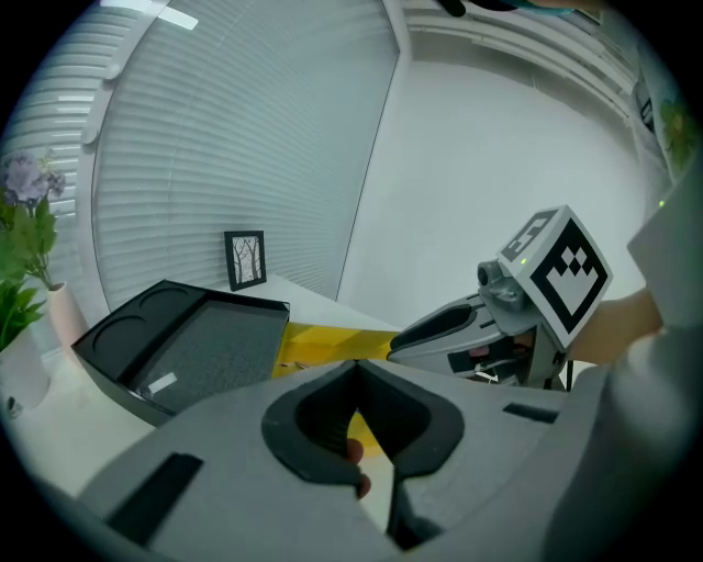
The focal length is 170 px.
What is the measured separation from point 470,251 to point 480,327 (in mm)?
948

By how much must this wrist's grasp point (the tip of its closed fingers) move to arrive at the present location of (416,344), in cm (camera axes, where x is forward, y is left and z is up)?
(2.7, -4.9, -0.4)

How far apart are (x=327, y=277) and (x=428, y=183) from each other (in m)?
0.81

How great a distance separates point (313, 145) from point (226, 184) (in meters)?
0.36

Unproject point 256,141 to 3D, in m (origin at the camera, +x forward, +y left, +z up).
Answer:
(0.329, 0.258, 0.374)

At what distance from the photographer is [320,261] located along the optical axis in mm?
858

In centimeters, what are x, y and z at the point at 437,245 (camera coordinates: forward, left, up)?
(89.1, -49.2, 20.3)

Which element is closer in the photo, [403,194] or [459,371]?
[459,371]

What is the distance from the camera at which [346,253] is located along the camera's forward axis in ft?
3.61

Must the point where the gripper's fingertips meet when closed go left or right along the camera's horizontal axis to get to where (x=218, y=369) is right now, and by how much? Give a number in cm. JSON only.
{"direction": "left", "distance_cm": 15.3}

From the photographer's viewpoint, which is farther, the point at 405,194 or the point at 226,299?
the point at 405,194

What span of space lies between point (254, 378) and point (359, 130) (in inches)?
41.74

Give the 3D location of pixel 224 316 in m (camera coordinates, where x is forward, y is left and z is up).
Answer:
(0.212, 0.194, -0.055)

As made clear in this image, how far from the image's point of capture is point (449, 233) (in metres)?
0.85

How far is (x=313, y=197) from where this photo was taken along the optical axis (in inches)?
24.71

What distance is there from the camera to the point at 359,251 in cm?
107.4

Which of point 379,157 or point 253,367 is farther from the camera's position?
point 379,157

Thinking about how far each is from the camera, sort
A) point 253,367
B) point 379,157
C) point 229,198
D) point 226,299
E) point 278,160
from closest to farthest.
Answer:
point 253,367, point 226,299, point 229,198, point 278,160, point 379,157

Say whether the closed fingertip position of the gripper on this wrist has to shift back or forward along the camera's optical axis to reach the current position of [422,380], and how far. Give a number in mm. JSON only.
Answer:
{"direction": "back", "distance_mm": 40}

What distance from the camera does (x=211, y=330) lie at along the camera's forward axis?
17.9cm

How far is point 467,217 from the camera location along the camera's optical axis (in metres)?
0.80

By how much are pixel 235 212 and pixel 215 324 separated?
0.33 meters

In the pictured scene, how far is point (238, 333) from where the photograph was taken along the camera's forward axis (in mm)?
194

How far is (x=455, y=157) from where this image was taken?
2.408ft

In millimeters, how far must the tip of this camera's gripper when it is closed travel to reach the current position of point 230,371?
149

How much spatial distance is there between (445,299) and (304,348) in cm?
93.4

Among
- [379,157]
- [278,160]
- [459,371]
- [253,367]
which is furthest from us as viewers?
[379,157]
